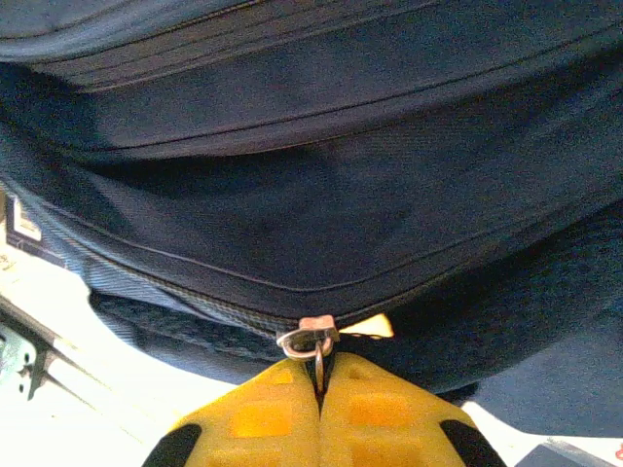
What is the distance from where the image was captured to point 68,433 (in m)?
0.35

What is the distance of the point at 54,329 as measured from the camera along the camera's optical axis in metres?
0.33

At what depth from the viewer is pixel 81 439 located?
34.3cm

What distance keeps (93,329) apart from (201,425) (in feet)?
1.00

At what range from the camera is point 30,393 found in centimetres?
34.7

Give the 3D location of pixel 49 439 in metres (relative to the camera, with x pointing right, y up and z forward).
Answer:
(-0.254, -0.197, 0.360)

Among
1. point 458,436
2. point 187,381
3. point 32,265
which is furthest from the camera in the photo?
point 32,265

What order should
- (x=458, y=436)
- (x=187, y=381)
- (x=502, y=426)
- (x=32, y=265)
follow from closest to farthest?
(x=458, y=436) → (x=502, y=426) → (x=187, y=381) → (x=32, y=265)

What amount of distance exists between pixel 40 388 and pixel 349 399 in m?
0.40

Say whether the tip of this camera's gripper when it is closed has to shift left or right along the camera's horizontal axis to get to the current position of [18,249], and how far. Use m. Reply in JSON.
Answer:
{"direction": "left", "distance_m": 0.258}

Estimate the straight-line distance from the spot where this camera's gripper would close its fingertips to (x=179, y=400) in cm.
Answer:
24.8

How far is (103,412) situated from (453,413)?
1.156 ft

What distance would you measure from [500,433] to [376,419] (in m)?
0.19

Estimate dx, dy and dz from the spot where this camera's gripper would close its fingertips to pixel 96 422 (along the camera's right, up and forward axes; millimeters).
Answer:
(-192, -131, 237)

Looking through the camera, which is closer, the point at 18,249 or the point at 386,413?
the point at 386,413

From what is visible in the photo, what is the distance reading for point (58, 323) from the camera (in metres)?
0.33

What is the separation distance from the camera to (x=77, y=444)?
0.35 metres

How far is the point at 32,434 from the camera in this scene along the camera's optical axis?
14.46 inches

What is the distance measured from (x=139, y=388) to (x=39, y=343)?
0.11m

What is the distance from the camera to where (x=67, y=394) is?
0.34 m

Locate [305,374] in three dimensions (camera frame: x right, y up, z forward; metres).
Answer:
(-0.002, -0.030, 0.082)

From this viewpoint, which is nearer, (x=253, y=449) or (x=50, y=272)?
(x=253, y=449)

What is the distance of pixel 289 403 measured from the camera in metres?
0.07

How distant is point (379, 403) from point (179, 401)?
273 millimetres

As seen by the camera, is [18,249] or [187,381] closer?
[187,381]

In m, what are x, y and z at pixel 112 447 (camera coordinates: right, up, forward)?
(-0.177, -0.188, 0.330)

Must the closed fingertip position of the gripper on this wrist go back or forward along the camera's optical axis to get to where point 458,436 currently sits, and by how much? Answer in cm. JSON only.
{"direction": "back", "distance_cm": 3.5}
